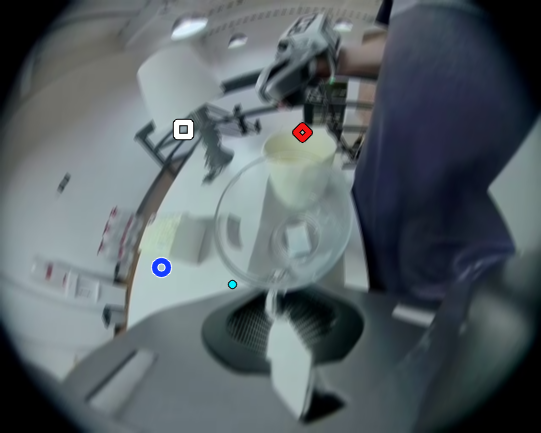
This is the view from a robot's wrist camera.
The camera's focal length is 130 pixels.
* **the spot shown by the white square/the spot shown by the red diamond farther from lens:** spot shown by the white square
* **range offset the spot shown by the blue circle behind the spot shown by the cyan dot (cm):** 3.9
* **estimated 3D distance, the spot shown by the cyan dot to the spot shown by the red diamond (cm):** 27.6
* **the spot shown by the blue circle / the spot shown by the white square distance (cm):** 297.0
